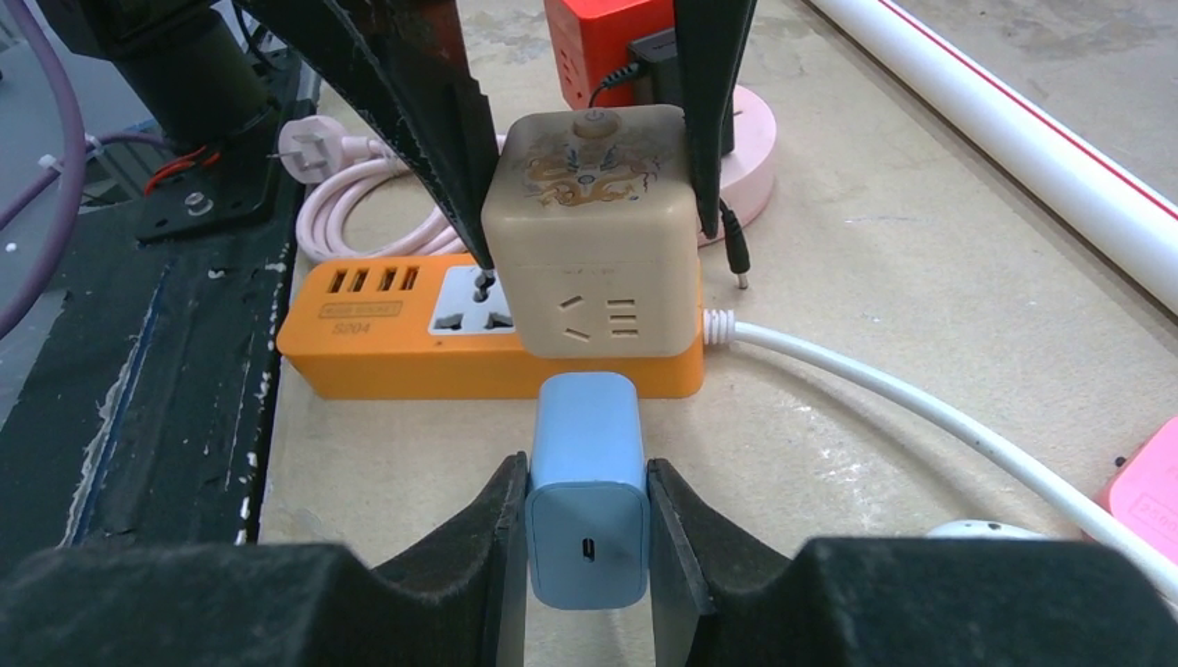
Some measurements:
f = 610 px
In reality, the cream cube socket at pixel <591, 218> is 53 mm wide.
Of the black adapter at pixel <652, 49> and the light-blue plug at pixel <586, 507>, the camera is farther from the black adapter.
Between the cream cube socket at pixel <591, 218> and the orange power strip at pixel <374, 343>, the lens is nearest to the cream cube socket.
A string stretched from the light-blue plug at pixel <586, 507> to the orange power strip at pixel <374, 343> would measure 148 mm.
